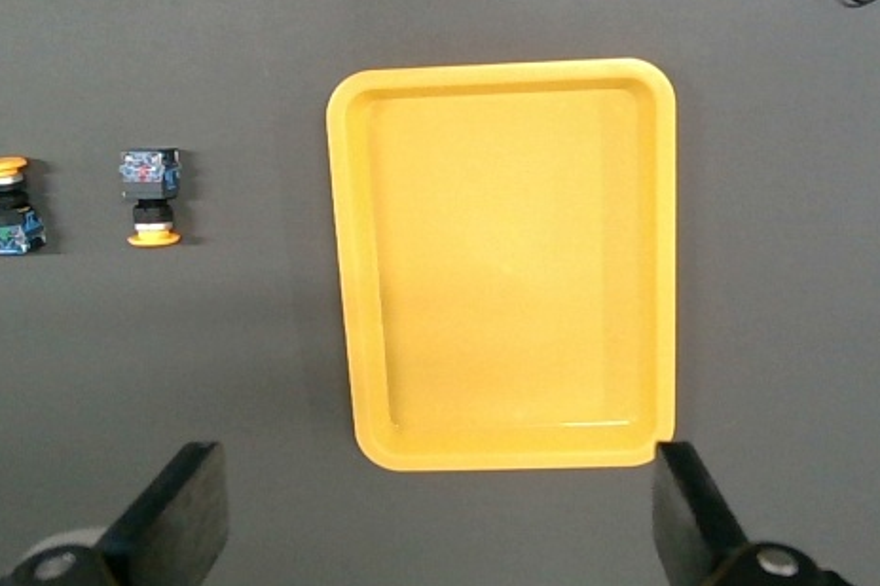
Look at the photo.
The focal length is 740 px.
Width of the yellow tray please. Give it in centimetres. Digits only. 26.4
